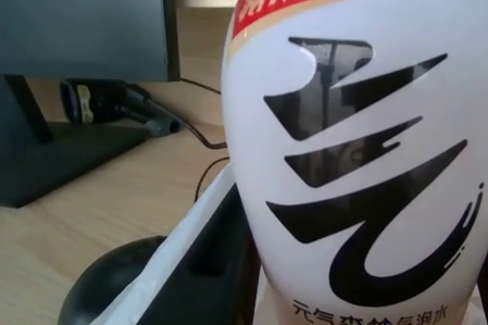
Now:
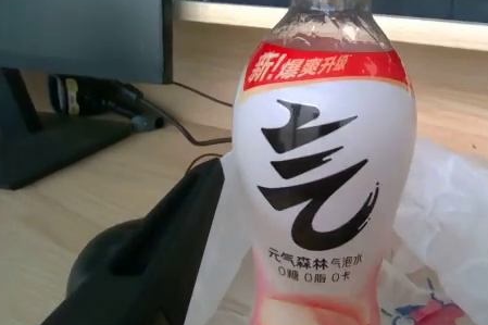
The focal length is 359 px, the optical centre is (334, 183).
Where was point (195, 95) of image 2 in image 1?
[207, 92]
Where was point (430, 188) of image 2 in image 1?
out of view
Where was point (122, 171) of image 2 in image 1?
[133, 181]
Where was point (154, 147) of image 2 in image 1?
[169, 153]
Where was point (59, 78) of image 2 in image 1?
[70, 85]
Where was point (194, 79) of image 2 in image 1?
[205, 76]
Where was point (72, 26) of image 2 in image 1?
[68, 23]
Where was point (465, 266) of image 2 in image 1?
out of view
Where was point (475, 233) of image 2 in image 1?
out of view
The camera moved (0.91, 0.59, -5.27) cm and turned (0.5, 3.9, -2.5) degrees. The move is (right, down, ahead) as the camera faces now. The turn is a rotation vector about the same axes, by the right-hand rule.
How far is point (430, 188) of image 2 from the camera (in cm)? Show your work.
In image 1: out of view, so can't triangulate
Depth ≈ 28.1 cm
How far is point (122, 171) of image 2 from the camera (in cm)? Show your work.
In image 1: (133, 181)
Lens distortion: small
With the camera's turn undone = (133, 181) rotated by (-0.5, -3.9, 2.5) degrees = (100, 174)
Shift in x = 100 - 122 = -22 px
Pixels from centre = 100 - 334 = -234 px
Depth = (focal length · move right - pixels from centre · move ahead) / shift = (359 · 0.91 - (-234) · (-5.27)) / (-22) = (326.69 - 1233.18) / (-22) = -906.49 / (-22) = 41.2 cm
